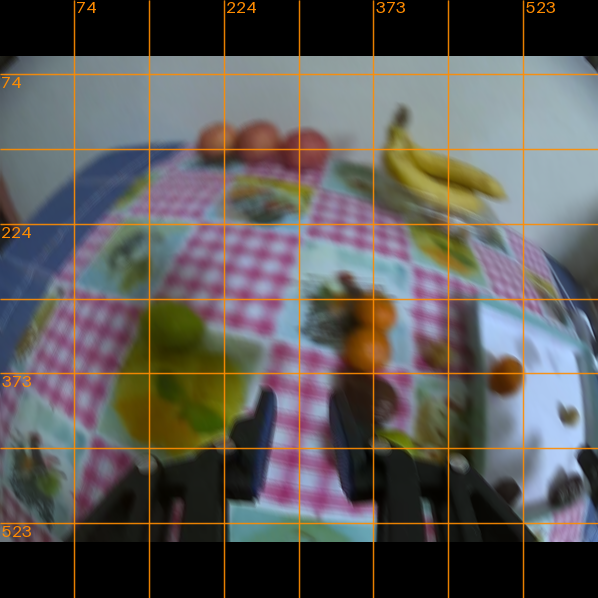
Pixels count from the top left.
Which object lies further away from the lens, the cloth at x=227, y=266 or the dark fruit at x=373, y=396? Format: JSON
{"answer": "cloth"}
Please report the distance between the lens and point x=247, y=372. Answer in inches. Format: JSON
{"answer_in": 7.6}
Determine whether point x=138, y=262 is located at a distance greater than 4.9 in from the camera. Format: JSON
{"answer": true}
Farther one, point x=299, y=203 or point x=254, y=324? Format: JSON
{"answer": "point x=299, y=203"}
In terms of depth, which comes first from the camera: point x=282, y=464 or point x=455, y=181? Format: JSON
{"answer": "point x=282, y=464"}
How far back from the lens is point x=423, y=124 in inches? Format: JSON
{"answer_in": 13.4}
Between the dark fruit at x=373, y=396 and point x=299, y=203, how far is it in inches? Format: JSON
{"answer_in": 9.8}
